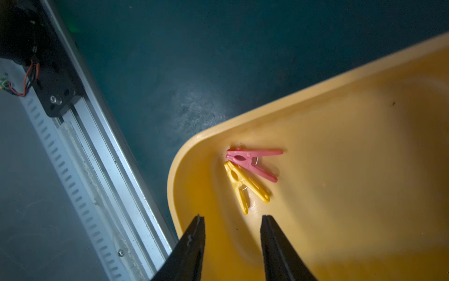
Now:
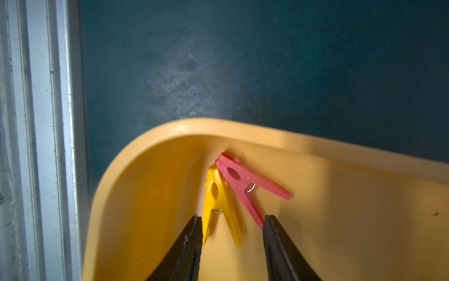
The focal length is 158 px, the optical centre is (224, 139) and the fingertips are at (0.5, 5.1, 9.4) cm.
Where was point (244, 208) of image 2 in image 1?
[259, 176]
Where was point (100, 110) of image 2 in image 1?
[149, 167]
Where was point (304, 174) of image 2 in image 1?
[286, 132]
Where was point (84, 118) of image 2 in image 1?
[143, 177]
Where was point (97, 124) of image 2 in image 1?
[151, 177]
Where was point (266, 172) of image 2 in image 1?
[261, 145]
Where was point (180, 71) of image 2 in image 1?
[180, 116]
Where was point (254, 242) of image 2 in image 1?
[278, 194]
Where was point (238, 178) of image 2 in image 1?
[244, 158]
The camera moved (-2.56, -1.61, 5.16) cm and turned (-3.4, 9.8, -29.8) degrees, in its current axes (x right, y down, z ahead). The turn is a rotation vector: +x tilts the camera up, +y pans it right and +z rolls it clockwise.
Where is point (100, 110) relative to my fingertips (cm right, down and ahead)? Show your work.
Same point in image 1: (149, 167)
Lens distortion: small
Without the rotation = (149, 167) rotated by (3.4, -9.8, 29.8) degrees = (112, 108)
Disparity in x = 112 - 100 = 12 px
Pixels from centre = 112 - 224 = -112 px
Depth = (focal length × move right - pixels from centre × move ahead) / disparity = (158 × (-2.56) - (-112) × 5.16) / 12 = (-404.48 - (-577.92)) / 12 = 173.44 / 12 = 14.5 cm
Right of the camera ≈ -11.5 cm
Down from the camera ≈ -2.4 cm
From the fingertips = (right, down, depth) - fingertips = (-11.5, -2.4, 14.5) - (0.5, 5.1, 9.4) = (-12.0, -7.5, 5.1) cm
If I closed now, would that point be between the fingertips? no
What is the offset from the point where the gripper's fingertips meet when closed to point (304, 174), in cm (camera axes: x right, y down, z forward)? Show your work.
Same point in image 1: (286, 132)
Lens distortion: small
Without the rotation = (286, 132) rotated by (3.4, -9.8, 29.8) degrees = (255, 147)
Disparity in x = 255 - 304 = -49 px
Pixels from centre = 255 - 224 = 31 px
Depth = (focal length × move right - pixels from centre × move ahead) / disparity = (158 × (-2.56) - 31 × 5.16) / (-49) = (-404.48 - 159.96) / (-49) = -564.44 / (-49) = 11.5 cm
Right of the camera = (x - centre x) × depth / focal length = (304 - 224) × 11.5 / 158 = 5.8 cm
Down from the camera = (y - centre y) × depth / focal length = (174 - 139) × 11.5 / 158 = 2.5 cm
From the fingertips = (right, down, depth) - fingertips = (5.8, 2.5, 11.5) - (0.5, 5.1, 9.4) = (5.3, -2.6, 2.1) cm
If I closed now, would that point be between the fingertips? no
